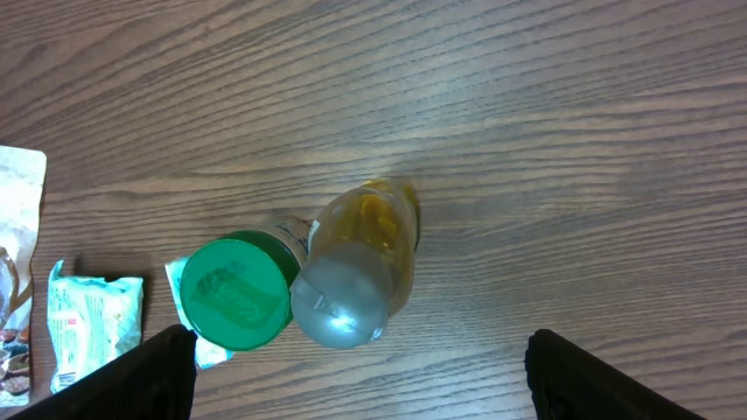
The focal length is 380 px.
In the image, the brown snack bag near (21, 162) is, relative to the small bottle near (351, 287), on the left.
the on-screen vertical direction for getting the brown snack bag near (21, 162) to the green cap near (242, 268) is down
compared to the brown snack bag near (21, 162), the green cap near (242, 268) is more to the right in this shot.
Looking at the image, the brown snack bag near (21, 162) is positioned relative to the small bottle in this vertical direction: up.
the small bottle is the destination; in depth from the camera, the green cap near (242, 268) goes closer
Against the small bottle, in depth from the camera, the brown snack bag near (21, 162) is farther.
